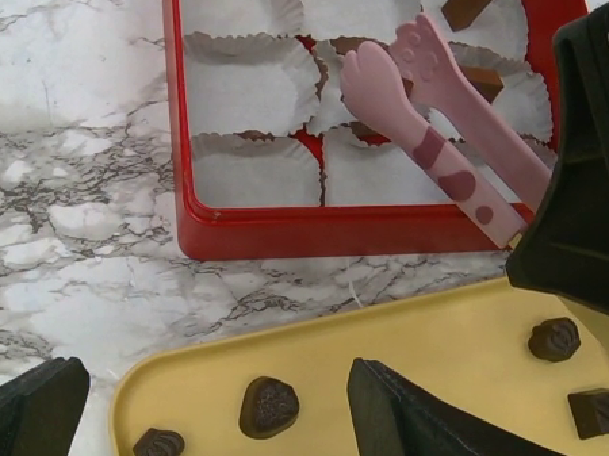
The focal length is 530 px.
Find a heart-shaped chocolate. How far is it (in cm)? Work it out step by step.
Position in the image: (269, 403)
Opposite edges: (263, 439), (276, 379)
Apparent size = √((276 − 263)² + (439 − 379)²) = 61 px
Actual size ≈ 3.1 cm
Distance = focal length × actual size ÷ apparent size = 530 × 3.1 ÷ 61 = 26.9 cm
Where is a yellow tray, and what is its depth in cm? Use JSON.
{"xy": [456, 340], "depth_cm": 31.4}
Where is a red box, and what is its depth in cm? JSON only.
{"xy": [213, 234], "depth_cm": 26.3}
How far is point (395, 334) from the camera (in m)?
0.308
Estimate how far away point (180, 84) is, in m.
0.259
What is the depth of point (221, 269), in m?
0.304
